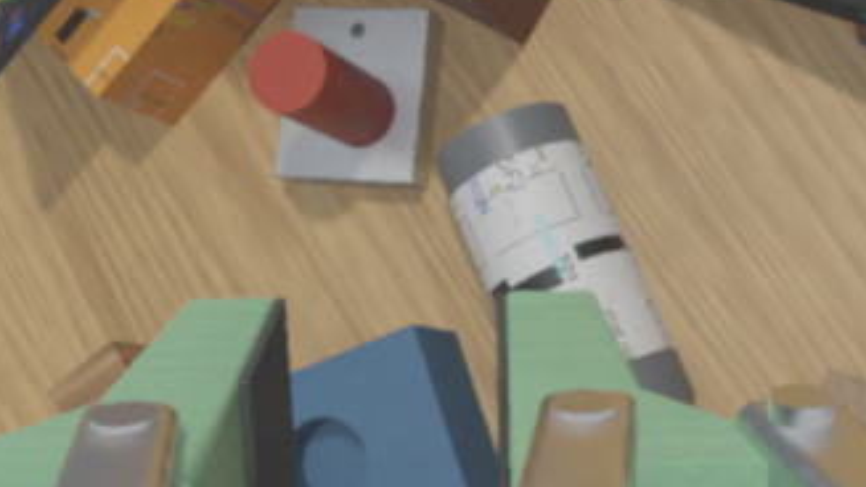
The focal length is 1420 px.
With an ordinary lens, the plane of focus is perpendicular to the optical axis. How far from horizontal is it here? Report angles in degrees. approximately 21°
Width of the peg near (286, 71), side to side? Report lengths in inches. approximately 1.0 inches
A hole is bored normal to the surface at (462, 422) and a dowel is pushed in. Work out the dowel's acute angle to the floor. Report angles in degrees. approximately 0°
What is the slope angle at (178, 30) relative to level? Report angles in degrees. approximately 90°
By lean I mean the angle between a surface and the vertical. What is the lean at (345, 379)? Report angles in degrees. approximately 90°
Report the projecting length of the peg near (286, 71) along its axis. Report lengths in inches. approximately 2.4 inches
